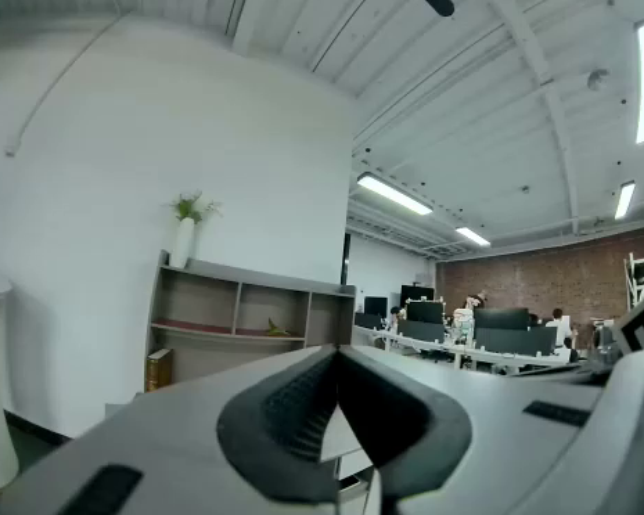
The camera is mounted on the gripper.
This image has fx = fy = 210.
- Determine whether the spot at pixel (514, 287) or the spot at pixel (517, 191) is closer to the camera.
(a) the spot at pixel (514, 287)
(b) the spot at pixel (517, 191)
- (b) the spot at pixel (517, 191)
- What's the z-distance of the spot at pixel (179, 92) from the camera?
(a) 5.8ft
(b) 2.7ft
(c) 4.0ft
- (b) 2.7ft
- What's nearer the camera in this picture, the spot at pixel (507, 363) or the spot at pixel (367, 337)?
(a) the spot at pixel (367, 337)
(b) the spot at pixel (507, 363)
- (b) the spot at pixel (507, 363)
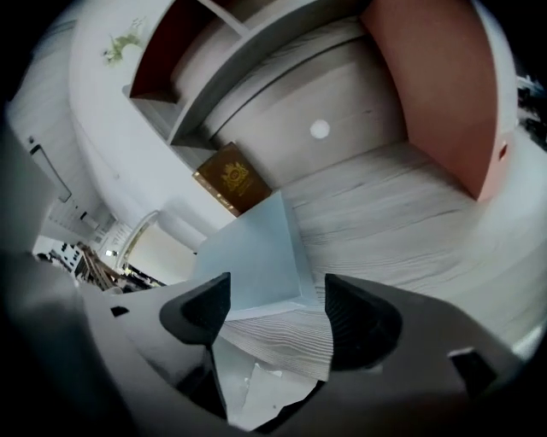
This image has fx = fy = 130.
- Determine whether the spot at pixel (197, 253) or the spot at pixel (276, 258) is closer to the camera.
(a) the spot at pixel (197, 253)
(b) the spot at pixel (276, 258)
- (b) the spot at pixel (276, 258)
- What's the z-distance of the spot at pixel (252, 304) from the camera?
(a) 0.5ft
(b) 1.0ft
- (a) 0.5ft
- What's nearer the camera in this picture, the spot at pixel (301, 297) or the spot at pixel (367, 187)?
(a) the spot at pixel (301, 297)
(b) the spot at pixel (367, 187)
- (a) the spot at pixel (301, 297)
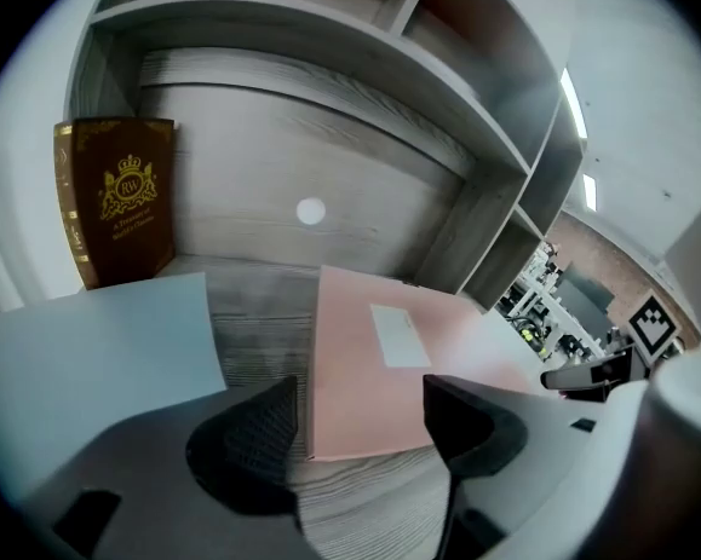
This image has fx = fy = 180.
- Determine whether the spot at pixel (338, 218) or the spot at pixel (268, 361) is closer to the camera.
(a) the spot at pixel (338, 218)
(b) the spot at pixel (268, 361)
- (b) the spot at pixel (268, 361)
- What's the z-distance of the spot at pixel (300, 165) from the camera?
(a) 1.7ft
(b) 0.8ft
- (b) 0.8ft
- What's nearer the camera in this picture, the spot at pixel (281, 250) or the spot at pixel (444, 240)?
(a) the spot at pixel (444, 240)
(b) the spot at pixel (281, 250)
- (b) the spot at pixel (281, 250)
